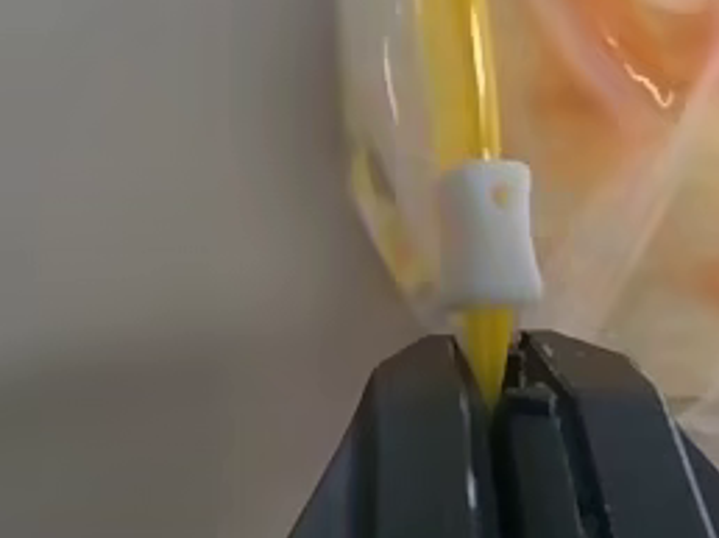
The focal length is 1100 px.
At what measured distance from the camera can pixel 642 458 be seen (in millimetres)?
71

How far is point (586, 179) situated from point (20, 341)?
0.064m

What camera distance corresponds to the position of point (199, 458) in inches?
4.49

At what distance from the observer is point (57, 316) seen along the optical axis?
116mm

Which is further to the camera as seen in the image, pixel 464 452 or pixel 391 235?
pixel 391 235

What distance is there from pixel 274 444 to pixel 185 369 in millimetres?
13

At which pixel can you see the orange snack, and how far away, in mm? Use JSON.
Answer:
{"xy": [703, 87], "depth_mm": 131}

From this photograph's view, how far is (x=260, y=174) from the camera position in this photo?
0.451 feet

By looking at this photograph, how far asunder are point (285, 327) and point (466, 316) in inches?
1.73

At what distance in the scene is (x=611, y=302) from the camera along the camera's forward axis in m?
0.123

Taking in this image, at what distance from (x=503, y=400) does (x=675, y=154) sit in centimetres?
5.9

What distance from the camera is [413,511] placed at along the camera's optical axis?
2.66 inches

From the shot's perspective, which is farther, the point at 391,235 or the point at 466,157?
the point at 391,235

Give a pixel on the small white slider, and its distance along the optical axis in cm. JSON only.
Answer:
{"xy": [486, 229], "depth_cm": 8.3}

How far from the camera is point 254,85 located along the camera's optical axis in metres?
0.144

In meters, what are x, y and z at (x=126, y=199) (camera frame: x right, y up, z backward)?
(-0.027, 0.008, -0.128)

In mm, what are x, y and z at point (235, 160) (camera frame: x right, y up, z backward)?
(-15, 14, -137)

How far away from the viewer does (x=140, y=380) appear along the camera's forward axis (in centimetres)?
11.6
